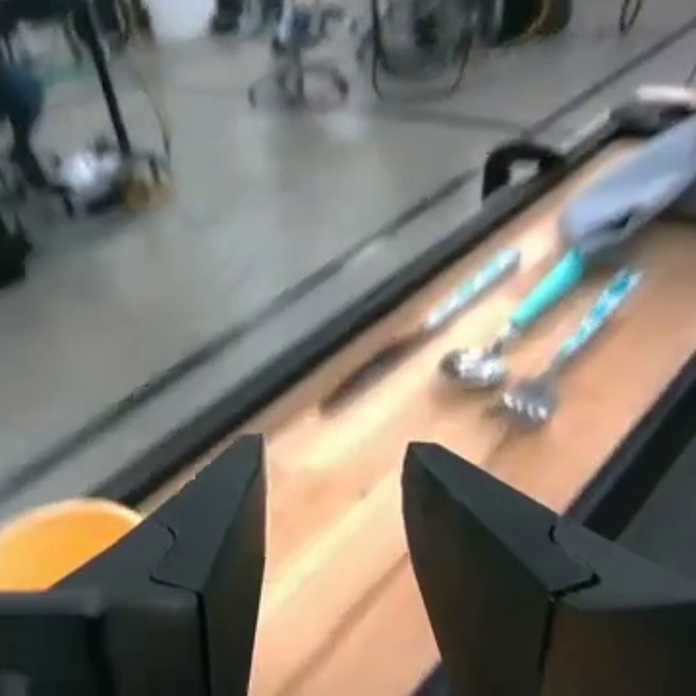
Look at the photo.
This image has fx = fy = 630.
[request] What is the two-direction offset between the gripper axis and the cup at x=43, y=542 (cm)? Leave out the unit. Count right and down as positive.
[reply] -13, +14
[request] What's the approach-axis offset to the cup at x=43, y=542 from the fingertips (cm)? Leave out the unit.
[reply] 17
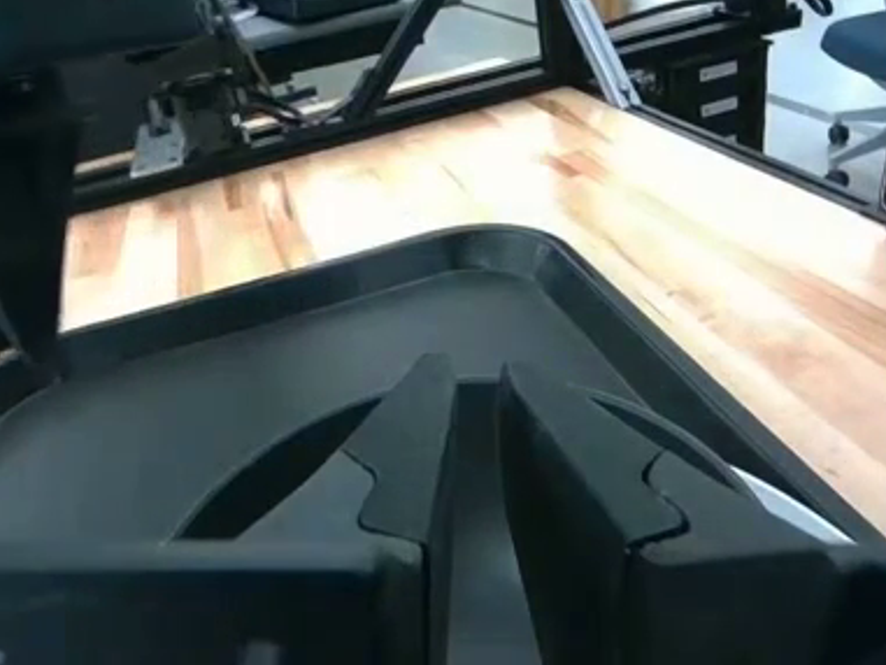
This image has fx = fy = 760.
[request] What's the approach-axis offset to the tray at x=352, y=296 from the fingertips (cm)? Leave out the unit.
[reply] 33
